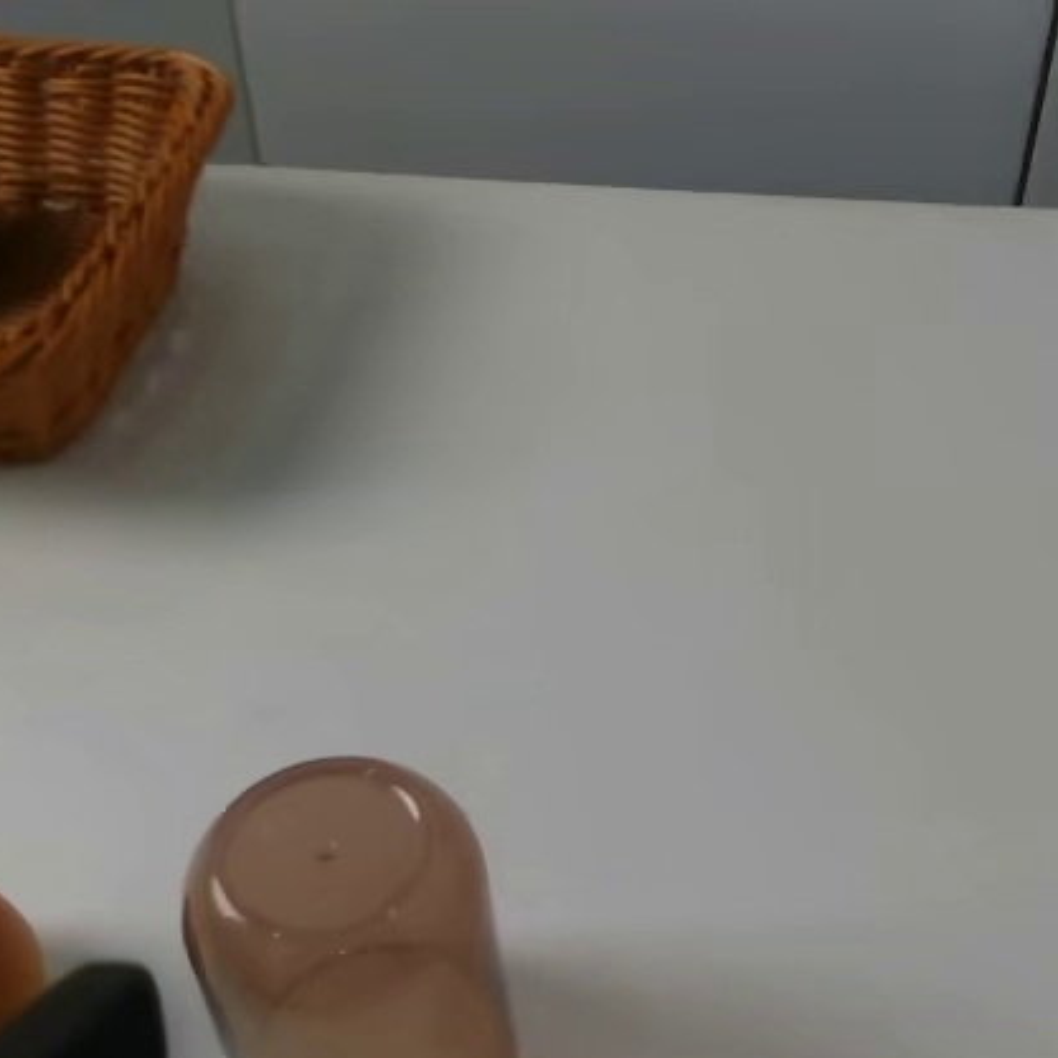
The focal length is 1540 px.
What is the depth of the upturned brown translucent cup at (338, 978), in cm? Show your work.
True size ≈ 6.1 cm
Endpoints: (207, 1002), (499, 949)
Size in pixels = √((499 - 207)² + (1002 - 949)²) = 297 px
Distance = focal length × true size / size in pixels = 1540 × 6.1 / 297 = 31.6 cm
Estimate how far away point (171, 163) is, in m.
0.553
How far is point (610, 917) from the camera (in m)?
0.424
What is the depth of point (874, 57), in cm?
71.2
